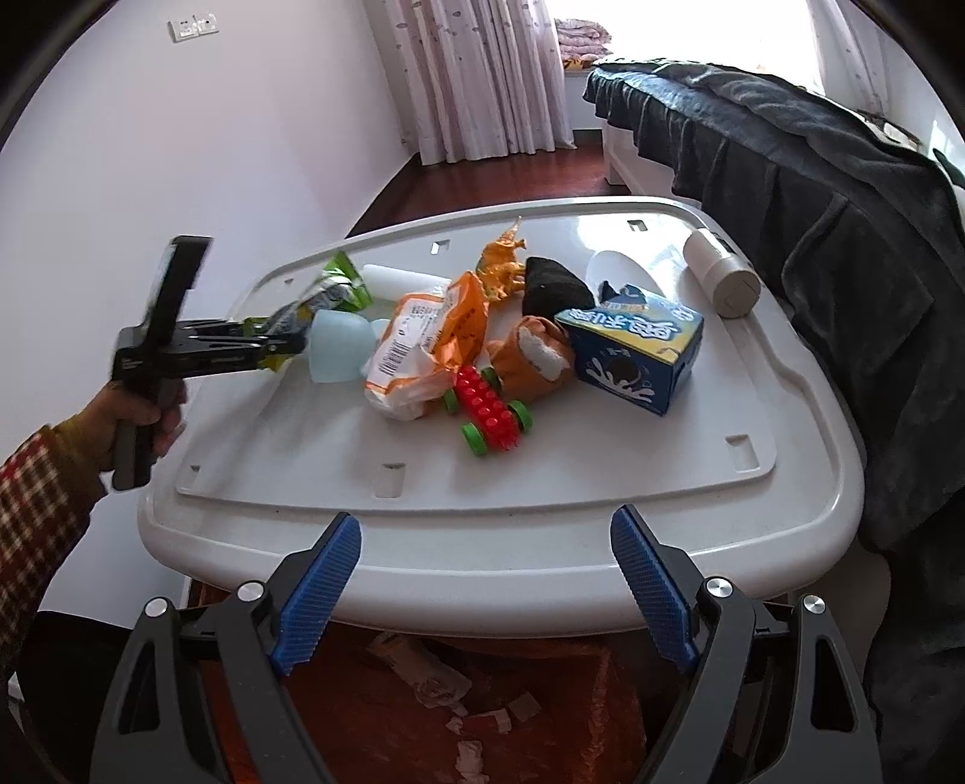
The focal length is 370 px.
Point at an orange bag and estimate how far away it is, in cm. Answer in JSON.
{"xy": [484, 694], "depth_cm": 38.8}
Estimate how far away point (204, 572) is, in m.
0.21
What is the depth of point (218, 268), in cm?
59.7
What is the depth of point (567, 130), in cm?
144.3
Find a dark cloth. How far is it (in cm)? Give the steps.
Position in the image: (556, 284)
Edges: (524, 287), (592, 292)
Span in pixels = √((592 - 524)² + (292 - 287)²) = 68 px
Actual span ≈ 4.9 cm
Depth = focal length × actual span / span in pixels = 370 × 4.9 / 68 = 26.7 cm
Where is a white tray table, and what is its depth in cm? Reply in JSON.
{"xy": [543, 481], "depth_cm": 20.9}
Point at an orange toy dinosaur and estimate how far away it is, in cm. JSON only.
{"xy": [504, 263], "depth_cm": 29.7}
